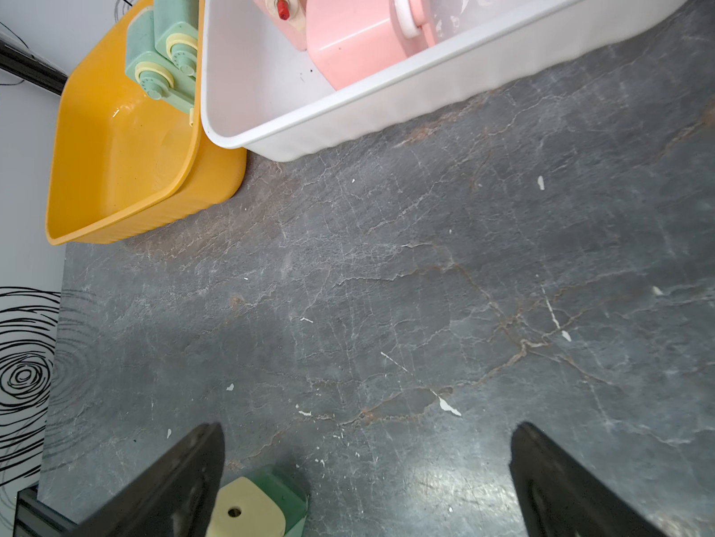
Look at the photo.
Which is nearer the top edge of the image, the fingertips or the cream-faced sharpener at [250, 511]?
The fingertips.
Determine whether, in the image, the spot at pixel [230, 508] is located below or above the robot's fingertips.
Below.
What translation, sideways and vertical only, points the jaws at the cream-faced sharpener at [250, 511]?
8.3 cm left, 15.2 cm down.
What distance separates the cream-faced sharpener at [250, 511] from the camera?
~21.2 cm.
